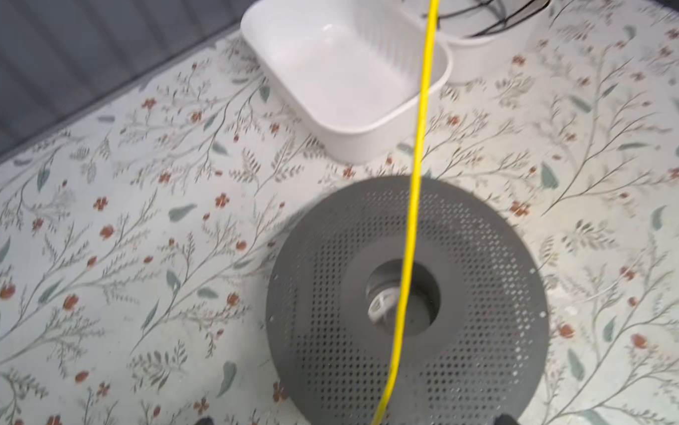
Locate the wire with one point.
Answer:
[413,203]

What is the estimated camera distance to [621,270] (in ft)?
0.953

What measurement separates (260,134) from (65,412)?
1.038 ft

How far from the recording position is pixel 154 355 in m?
0.303

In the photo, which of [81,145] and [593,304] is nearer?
[593,304]

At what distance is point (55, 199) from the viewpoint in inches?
15.98

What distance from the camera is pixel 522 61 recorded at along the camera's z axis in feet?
1.426

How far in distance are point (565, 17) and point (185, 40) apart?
544 mm

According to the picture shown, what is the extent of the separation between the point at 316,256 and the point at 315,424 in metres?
0.109

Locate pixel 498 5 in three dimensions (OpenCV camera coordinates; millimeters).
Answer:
(216, -258, 469)

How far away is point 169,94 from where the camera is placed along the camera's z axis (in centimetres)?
47.5

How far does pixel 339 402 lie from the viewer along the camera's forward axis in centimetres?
20.6

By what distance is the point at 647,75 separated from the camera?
0.400 m

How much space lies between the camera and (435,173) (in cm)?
36.5

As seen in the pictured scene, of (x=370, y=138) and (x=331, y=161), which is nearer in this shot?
(x=370, y=138)

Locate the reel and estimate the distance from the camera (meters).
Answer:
(469, 359), 0.211 meters

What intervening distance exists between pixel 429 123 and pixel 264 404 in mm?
325

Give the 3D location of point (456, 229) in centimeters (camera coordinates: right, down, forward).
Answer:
(9.1, 1.3, 25.7)

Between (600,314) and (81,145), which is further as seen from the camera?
(81,145)

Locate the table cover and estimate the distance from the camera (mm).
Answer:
(81, 255), 364 mm
